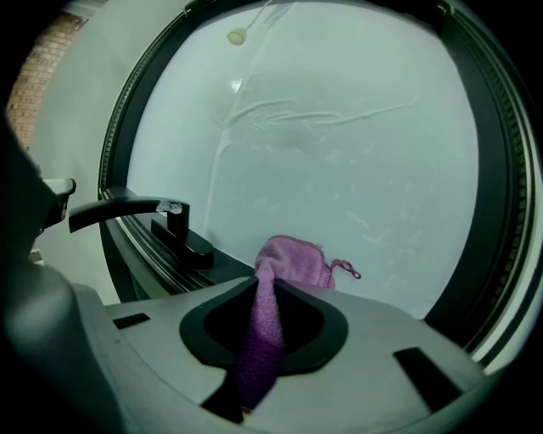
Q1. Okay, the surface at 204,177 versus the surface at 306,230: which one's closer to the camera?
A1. surface at 306,230

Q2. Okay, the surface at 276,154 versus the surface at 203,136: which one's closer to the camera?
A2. surface at 276,154

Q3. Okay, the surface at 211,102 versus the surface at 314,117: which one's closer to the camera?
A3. surface at 314,117

